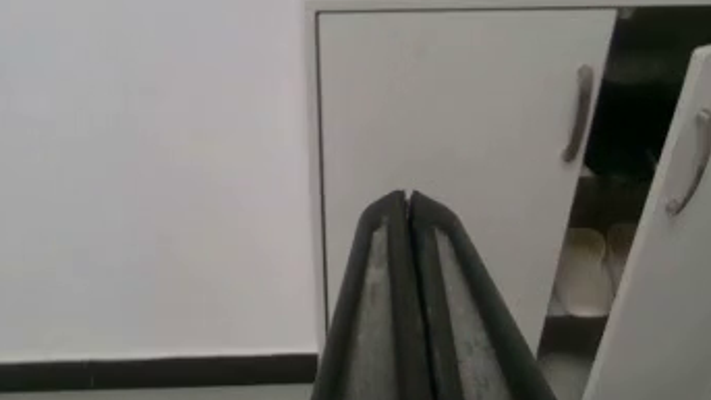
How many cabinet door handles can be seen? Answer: Two handles
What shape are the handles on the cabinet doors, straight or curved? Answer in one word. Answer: Curved
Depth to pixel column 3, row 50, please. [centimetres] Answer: 75.5 cm
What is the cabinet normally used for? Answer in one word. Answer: Storage
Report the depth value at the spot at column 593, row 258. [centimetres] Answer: 82.5 cm
